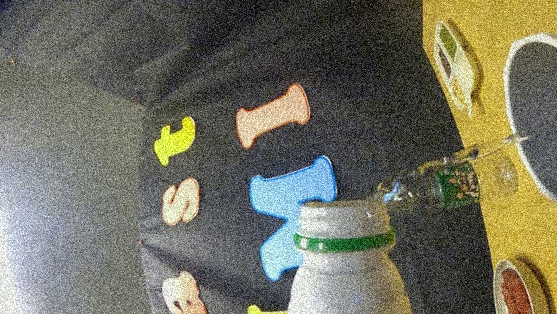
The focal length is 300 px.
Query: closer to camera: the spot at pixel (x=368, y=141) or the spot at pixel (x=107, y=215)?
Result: the spot at pixel (x=368, y=141)
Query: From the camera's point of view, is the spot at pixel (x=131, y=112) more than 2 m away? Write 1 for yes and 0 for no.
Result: 0
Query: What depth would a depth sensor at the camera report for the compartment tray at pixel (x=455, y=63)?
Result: 0.481 m
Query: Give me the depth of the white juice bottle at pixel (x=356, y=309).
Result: 0.081 m
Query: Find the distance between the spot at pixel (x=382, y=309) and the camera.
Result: 0.081 m
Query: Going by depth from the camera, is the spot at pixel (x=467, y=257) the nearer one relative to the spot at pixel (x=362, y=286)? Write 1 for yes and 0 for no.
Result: 0
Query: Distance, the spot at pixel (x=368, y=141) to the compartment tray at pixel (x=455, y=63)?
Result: 0.379 m
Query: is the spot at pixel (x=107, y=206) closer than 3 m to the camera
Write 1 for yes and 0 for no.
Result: 1
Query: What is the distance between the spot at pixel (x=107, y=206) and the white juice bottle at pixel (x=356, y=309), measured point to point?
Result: 1.479 m
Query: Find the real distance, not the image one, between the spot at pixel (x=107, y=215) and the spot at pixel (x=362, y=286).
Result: 1.478 m
